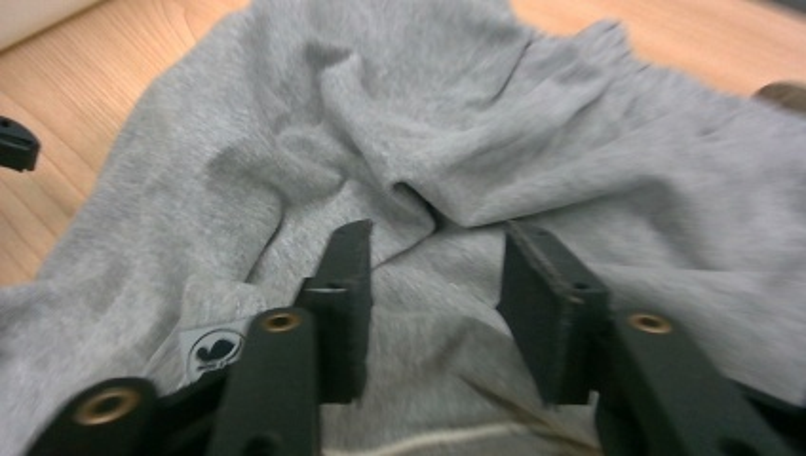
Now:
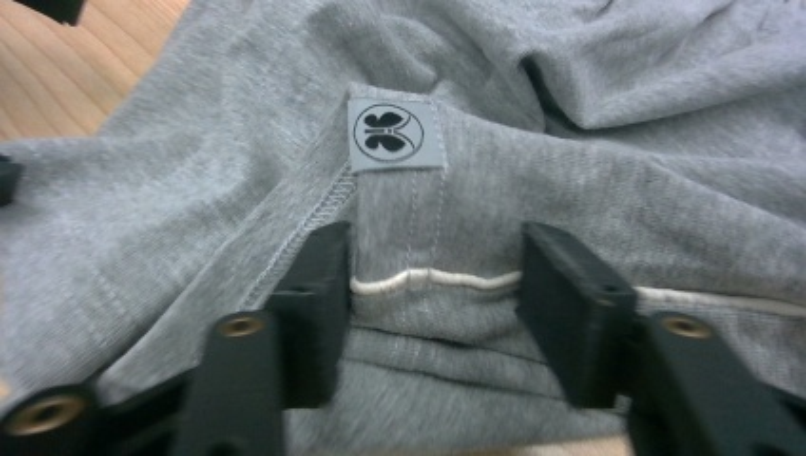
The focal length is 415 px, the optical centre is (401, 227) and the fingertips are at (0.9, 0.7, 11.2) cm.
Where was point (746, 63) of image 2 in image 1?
[595, 169]
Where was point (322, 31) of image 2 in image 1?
[223, 170]
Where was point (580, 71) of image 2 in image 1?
[450, 186]
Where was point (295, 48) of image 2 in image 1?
[198, 192]
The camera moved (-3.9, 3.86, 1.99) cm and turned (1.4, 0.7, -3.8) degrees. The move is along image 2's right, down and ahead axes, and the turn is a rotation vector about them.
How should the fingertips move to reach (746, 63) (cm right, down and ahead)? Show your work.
Same point in image 1: (595, 169)
Lens distortion: small
Without the rotation = (595, 169) rotated by (-1.4, -0.7, 3.8) degrees = (591, 192)
Disparity in x = 591 - 746 = -155 px
Pixels from centre = 591 - 401 = 190 px
Depth = (focal length × move right - pixels from centre × move ahead) / disparity = (415 × (-3.9) - 190 × 1.99) / (-155) = (-1618.5 - 378.1) / (-155) = -1996.6 / (-155) = 12.9 cm
Right of the camera = (x - centre x) × depth / focal length = (746 - 401) × 12.9 / 415 = 10.7 cm
Down from the camera = (y - centre y) × depth / focal length = (63 - 227) × 12.9 / 415 = -5.1 cm
From the fingertips = (right, down, depth) - fingertips = (10.7, -5.1, 12.9) - (0.9, 0.7, 11.2) = (9.8, -5.8, 1.7) cm
Would closing now pinch that exact spot? no
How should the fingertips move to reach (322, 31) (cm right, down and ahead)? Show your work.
Same point in image 1: (223, 170)
Lens distortion: small
Without the rotation = (223, 170) rotated by (-1.4, -0.7, 3.8) degrees = (221, 168)
Disparity in y = 168 - 31 = 137 px
Pixels from centre = 168 - 227 = -59 px
Depth = (focal length × move down - pixels from centre × move ahead) / disparity = (415 × 3.86 - (-59) × 1.99) / 137 = (1601.9 - (-117.41)) / 137 = 1719.31 / 137 = 12.5 cm
Right of the camera = (x - centre x) × depth / focal length = (322 - 401) × 12.5 / 415 = -2.4 cm
Down from the camera = (y - centre y) × depth / focal length = (31 - 227) × 12.5 / 415 = -5.9 cm
From the fingertips = (right, down, depth) - fingertips = (-2.4, -5.9, 12.5) - (0.9, 0.7, 11.2) = (-3.3, -6.6, 1.3) cm
Would closing now pinch that exact spot? no
